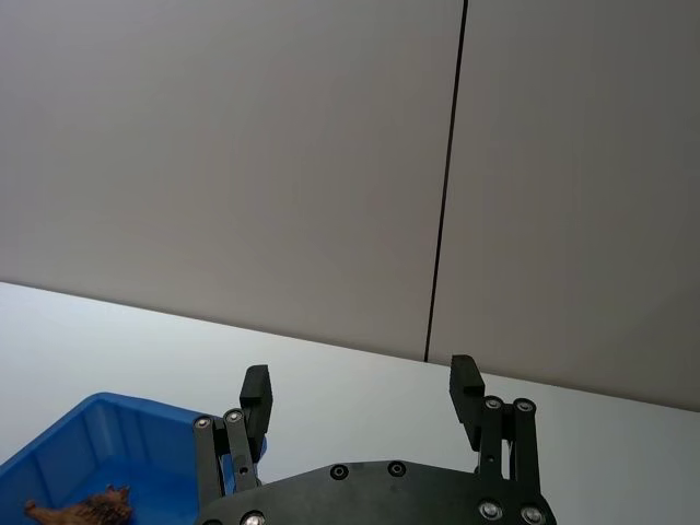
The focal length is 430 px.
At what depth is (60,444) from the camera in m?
0.366

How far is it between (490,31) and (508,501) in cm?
44.1

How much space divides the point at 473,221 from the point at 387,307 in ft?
0.523

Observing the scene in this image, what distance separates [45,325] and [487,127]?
0.678 metres

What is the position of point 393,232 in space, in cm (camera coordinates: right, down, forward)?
(5.6, -3.7, 52.9)

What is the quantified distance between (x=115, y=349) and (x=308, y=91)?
436 millimetres

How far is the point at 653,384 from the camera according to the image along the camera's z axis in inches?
19.48

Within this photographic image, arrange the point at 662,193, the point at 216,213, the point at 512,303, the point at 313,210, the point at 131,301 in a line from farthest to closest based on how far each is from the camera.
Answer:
the point at 131,301
the point at 216,213
the point at 313,210
the point at 512,303
the point at 662,193

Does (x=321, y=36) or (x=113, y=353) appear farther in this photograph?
(x=113, y=353)

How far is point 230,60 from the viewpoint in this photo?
0.514m

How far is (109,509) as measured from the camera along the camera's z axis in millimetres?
342

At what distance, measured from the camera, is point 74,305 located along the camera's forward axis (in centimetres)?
69.6

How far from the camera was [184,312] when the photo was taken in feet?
2.262

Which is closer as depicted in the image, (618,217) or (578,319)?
(618,217)

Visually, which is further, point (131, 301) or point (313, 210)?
point (131, 301)

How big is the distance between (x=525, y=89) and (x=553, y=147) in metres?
0.066

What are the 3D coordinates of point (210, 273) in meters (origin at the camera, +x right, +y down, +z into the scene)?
(-0.206, 0.017, 0.645)

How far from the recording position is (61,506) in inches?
14.47

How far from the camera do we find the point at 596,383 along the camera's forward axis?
1.695ft

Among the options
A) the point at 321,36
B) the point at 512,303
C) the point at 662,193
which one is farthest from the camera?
the point at 512,303

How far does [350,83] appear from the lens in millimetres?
481

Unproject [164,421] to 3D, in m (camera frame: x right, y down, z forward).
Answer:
(-0.163, 0.142, 0.381)

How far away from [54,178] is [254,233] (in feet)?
1.153
